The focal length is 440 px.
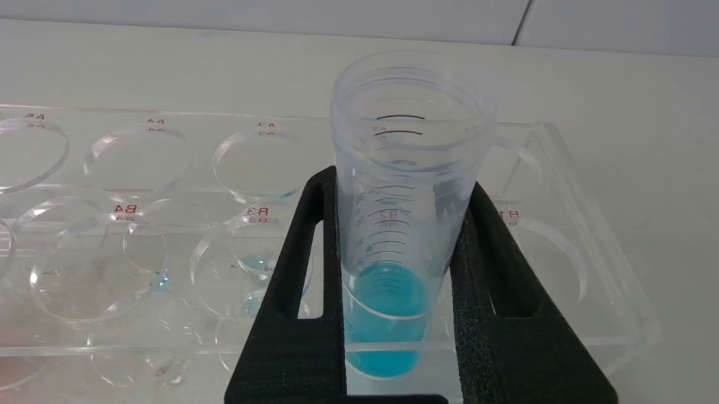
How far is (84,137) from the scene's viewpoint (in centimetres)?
23.6

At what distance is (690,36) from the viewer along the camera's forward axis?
32.1cm

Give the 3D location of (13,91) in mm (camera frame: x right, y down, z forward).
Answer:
(-202, -64, 253)

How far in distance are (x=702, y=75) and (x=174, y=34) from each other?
0.376 m

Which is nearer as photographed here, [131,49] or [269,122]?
[269,122]

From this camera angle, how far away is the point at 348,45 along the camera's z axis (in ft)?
1.010

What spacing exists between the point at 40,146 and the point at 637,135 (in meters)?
0.342

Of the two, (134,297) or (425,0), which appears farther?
(425,0)

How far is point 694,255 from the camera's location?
221 mm

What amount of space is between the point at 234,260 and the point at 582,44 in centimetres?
29.1

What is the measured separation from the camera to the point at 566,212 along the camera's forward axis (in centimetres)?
22.7

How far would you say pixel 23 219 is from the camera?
0.197m

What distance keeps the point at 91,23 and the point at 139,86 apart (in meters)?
0.085

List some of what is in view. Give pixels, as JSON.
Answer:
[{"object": "clear tube rack", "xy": [579, 241]}]

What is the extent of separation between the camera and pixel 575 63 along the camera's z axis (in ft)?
1.033

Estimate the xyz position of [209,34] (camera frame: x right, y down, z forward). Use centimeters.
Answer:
(-10.4, -11.6, 30.4)

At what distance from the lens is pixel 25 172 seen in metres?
0.220

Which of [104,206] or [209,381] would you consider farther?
[104,206]
